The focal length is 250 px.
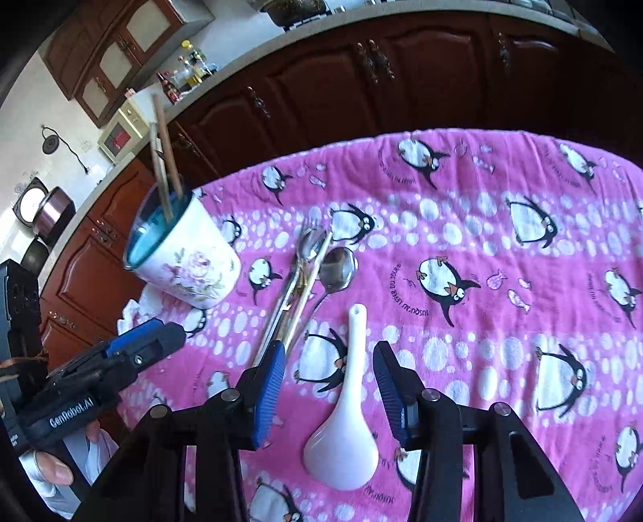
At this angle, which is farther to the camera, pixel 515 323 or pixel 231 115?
pixel 231 115

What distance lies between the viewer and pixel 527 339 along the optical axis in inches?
5.11

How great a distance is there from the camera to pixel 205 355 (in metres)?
0.25

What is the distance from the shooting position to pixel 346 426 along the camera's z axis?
15.1 cm

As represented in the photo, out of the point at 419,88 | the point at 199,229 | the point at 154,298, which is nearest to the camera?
the point at 199,229

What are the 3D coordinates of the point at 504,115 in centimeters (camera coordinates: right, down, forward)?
(59.8, -56.4, 50.4)

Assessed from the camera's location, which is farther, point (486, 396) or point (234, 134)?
point (234, 134)

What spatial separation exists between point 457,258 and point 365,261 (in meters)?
0.09

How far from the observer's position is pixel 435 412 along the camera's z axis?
0.07 metres

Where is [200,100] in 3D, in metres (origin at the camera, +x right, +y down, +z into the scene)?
(-0.473, -0.705, 0.663)

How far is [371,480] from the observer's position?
0.413ft

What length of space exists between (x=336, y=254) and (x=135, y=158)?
4.441ft

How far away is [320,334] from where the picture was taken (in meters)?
0.21

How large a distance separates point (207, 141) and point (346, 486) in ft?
3.76

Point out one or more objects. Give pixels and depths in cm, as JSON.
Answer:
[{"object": "white ceramic spoon", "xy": [345, 445], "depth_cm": 14.2}, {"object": "metal spoon", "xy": [339, 269], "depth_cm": 21.9}]

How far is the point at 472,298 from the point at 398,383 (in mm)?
123

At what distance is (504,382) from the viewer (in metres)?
0.12

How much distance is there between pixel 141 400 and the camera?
9.76 inches
